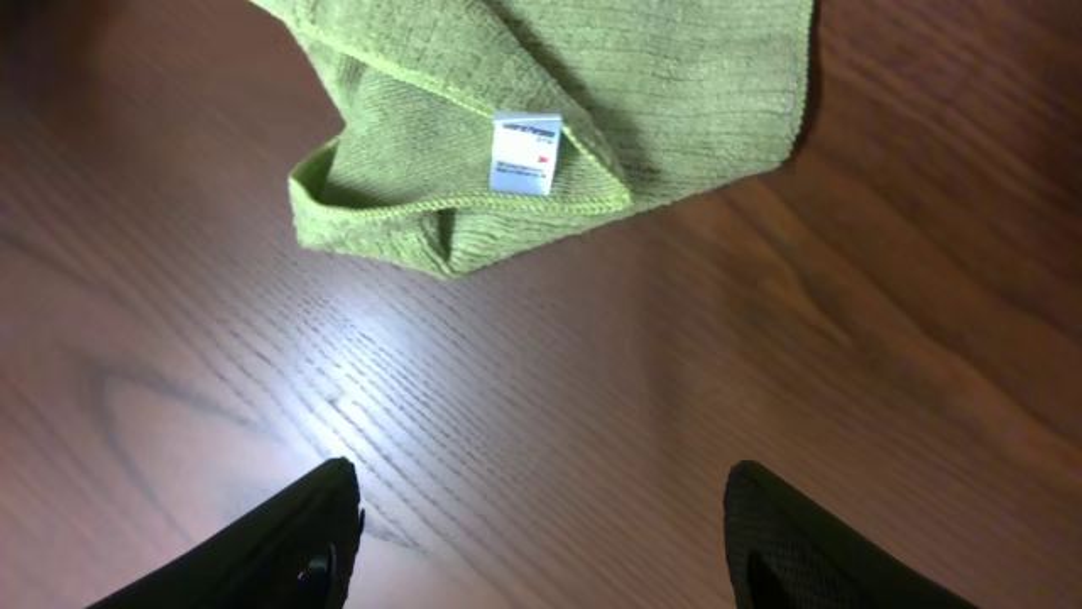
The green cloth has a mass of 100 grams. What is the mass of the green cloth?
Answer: The green cloth has a mass of 100 grams.
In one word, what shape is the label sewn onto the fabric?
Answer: Rectangular
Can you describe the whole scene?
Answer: A green cloth with a small white label lies partly folded on a dark brown wood-grain surface. Two black gripper fingers reach in from the bottom corners, and a bright patch of light reflects off the surface on the left.
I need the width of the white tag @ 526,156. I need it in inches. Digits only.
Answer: 0.9
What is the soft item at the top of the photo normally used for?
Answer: Wiping and cleaning surfaces
